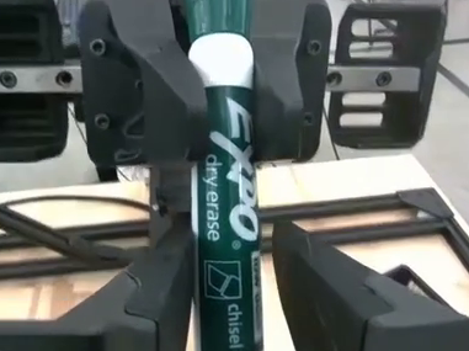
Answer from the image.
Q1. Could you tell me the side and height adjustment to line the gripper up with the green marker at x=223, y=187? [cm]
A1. left 0.4 cm and up 1.7 cm

